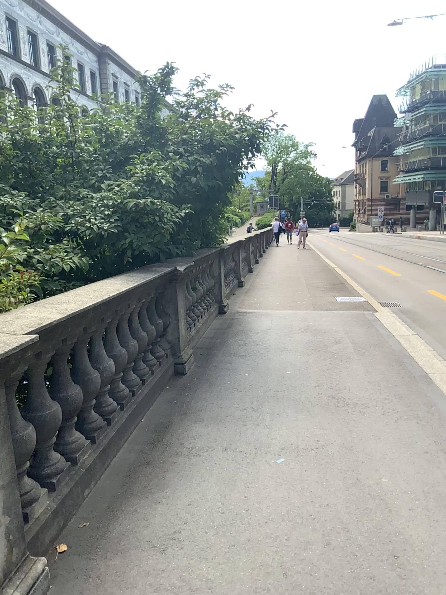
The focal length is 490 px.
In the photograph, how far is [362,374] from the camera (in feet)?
14.4

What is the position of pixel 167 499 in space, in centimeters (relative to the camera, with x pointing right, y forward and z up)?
(-28, 256, -108)

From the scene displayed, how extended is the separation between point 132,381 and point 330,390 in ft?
5.27

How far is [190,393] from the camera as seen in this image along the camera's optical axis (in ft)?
13.6

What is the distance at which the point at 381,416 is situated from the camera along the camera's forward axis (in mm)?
3555

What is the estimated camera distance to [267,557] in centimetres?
211

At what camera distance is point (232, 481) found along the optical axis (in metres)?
2.74

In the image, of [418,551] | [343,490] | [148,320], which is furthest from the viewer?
[148,320]

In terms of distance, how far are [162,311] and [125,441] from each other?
149cm

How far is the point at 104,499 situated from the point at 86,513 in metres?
0.13

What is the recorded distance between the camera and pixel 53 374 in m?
2.42

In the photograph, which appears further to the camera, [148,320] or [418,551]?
[148,320]

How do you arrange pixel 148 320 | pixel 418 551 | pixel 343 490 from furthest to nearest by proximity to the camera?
pixel 148 320 > pixel 343 490 > pixel 418 551

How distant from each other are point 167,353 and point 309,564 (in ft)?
8.89

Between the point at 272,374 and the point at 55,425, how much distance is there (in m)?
2.47

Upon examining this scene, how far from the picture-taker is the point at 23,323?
6.47 feet

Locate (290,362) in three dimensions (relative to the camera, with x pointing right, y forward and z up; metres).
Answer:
(0.66, 4.80, -0.70)

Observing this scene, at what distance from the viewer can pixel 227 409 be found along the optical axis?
375 centimetres

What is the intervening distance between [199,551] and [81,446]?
0.92m

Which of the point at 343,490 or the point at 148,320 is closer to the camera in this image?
the point at 343,490

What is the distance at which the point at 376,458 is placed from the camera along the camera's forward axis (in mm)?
2984

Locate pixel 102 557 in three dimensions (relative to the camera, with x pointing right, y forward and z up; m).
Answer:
(-0.52, 2.13, -1.15)
